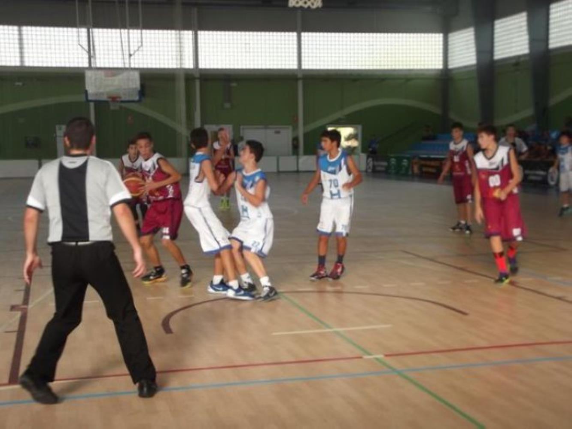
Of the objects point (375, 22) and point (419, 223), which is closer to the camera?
point (419, 223)

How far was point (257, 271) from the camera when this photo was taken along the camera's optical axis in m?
7.22

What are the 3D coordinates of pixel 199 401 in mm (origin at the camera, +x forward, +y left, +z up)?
(4449, 540, -1162)

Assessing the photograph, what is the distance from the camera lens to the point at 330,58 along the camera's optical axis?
110 feet

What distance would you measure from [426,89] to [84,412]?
106 feet

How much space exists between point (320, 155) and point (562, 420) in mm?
5267

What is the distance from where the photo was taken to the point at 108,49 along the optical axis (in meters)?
30.0

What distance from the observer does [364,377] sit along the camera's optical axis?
4.89m

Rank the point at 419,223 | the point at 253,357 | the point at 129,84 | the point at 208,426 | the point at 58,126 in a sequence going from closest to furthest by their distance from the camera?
1. the point at 208,426
2. the point at 253,357
3. the point at 419,223
4. the point at 129,84
5. the point at 58,126

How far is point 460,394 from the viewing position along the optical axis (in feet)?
14.9

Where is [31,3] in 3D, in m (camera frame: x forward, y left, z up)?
(29.55, 10.49, 8.69)

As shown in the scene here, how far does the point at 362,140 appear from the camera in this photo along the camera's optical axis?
34750mm

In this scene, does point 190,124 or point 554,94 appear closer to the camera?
point 554,94

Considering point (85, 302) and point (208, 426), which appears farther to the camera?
point (85, 302)

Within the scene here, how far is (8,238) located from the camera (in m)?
12.1

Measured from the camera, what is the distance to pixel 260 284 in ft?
27.1

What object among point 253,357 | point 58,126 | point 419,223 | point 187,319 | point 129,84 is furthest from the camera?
point 58,126

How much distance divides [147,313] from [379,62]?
28.9 meters

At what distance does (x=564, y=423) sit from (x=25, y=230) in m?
3.34

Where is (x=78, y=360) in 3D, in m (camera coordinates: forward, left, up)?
(5.31, 1.54, -1.08)

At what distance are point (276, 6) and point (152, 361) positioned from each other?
2875cm

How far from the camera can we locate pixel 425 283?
8.18 meters

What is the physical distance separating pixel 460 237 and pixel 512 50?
19399 millimetres
